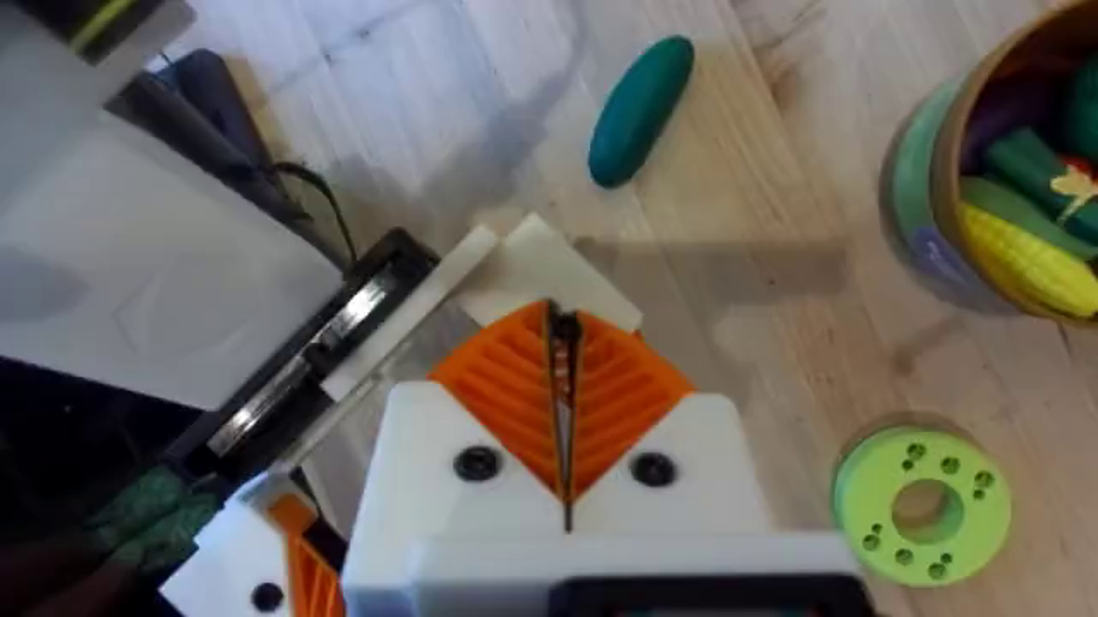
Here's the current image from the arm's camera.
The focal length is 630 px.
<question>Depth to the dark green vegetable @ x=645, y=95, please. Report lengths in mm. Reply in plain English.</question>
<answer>Relative to the camera, the dark green vegetable @ x=645, y=95 sits at a depth of 334 millimetres.</answer>
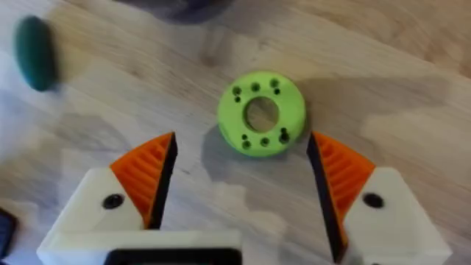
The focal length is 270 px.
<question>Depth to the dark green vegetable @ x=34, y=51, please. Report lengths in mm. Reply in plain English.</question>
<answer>Relative to the camera, the dark green vegetable @ x=34, y=51 sits at a depth of 307 millimetres.</answer>
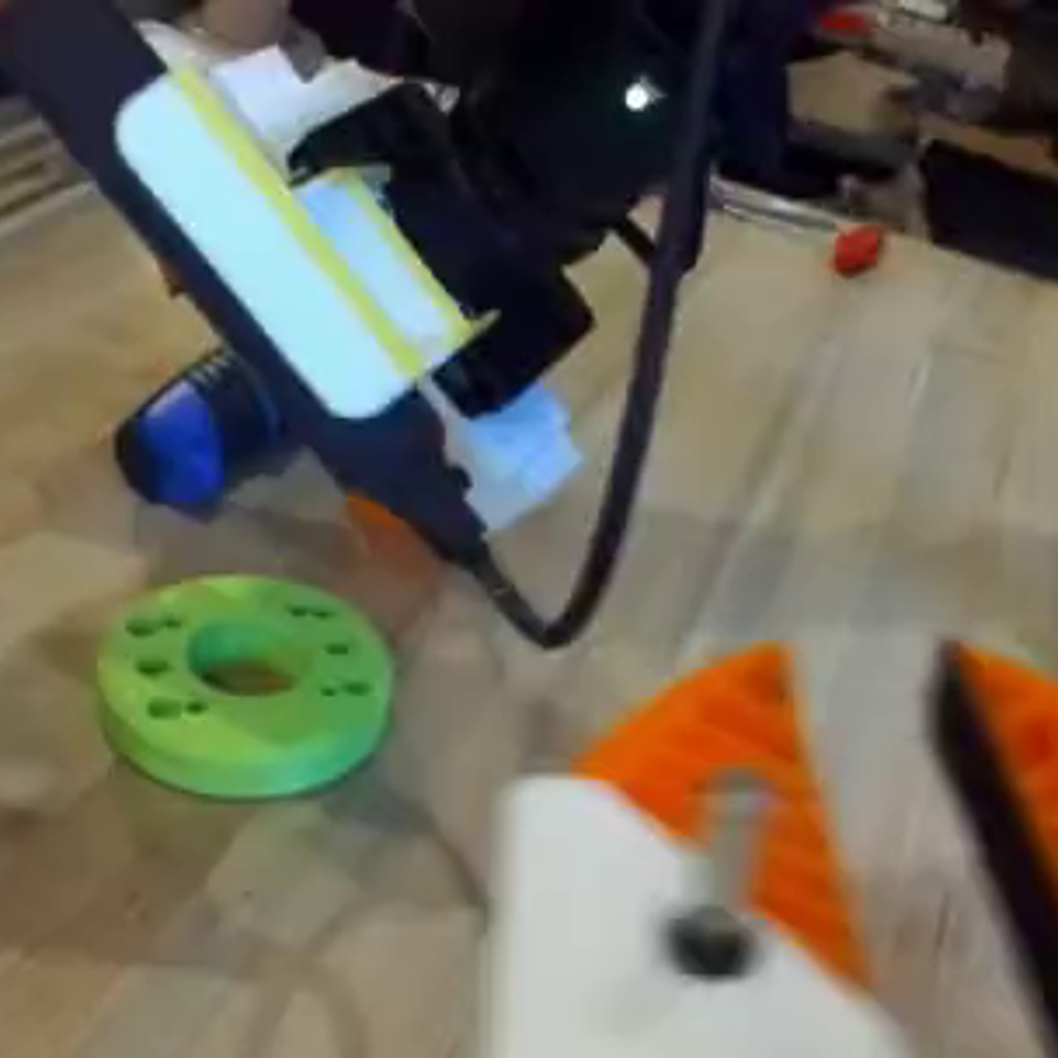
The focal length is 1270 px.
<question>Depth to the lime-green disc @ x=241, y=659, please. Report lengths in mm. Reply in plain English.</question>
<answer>Relative to the camera, the lime-green disc @ x=241, y=659 sits at a depth of 412 millimetres.</answer>
